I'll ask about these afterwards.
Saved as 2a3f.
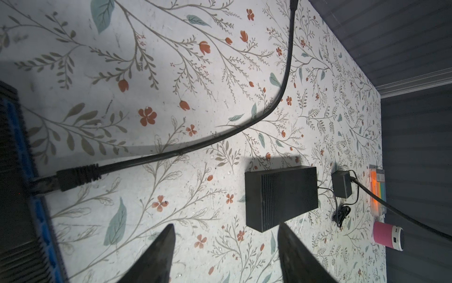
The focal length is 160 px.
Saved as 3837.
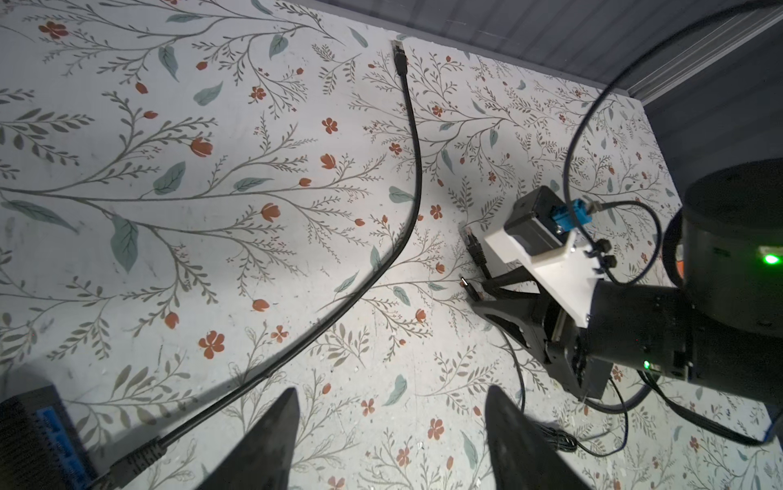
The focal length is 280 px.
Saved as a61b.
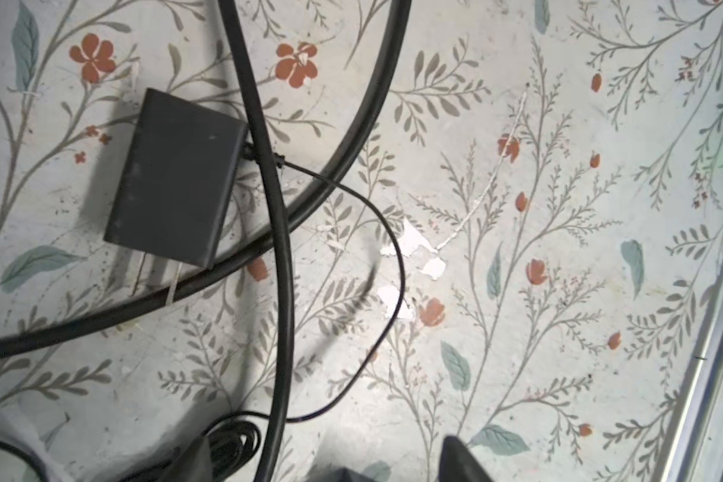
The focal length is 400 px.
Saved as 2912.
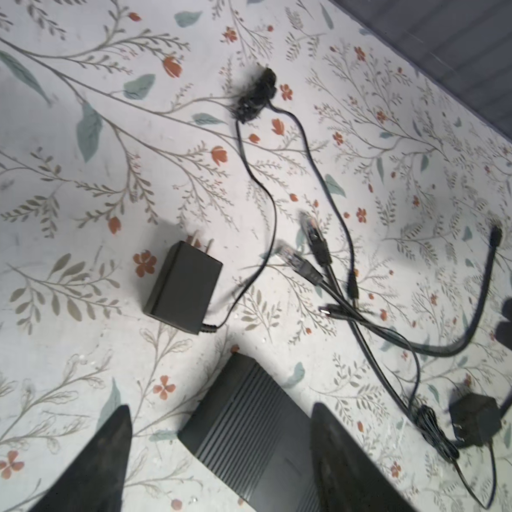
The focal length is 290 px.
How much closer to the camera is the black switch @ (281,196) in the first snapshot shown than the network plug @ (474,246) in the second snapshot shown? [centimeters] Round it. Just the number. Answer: 9
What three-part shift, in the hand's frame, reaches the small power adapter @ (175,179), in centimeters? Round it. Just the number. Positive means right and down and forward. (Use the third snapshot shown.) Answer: -5, -4, 6
